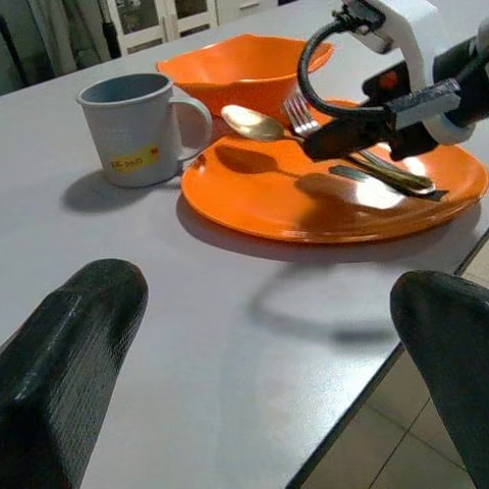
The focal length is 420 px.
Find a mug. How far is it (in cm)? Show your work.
Location: (142, 157)
Opposite edges: (94, 144), (202, 105)
Span in the image = √((202 − 94)² + (144 − 105)²) = 115 px
Real span ≈ 9.6 cm
Distance = focal length × real span / span in the image = 420 × 9.6 / 115 = 35.1 cm
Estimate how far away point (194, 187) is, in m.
0.330
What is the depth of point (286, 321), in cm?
23.0
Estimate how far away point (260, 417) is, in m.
0.187
